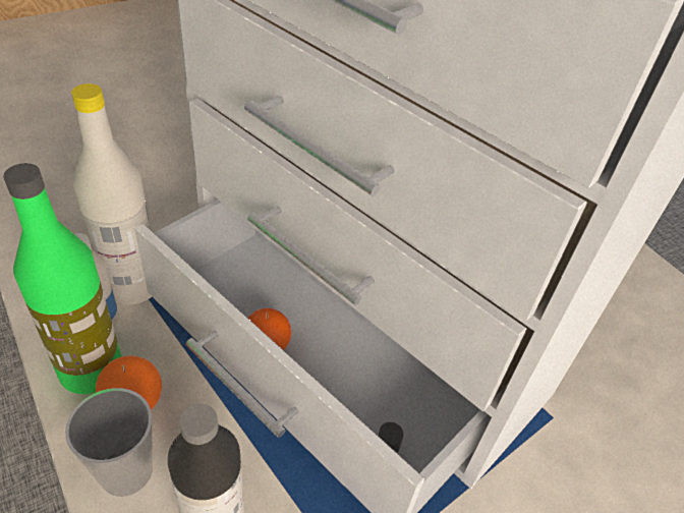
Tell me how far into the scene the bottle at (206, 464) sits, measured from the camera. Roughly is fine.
approx. 52 cm
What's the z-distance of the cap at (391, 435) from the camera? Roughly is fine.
approx. 69 cm
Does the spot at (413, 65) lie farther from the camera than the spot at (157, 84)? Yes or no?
no
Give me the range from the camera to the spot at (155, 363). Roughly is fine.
approx. 78 cm
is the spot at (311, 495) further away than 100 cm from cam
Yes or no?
no
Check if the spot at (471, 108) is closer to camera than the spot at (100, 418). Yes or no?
yes
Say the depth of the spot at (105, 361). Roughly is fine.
approx. 72 cm
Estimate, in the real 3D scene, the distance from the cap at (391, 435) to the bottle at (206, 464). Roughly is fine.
approx. 24 cm
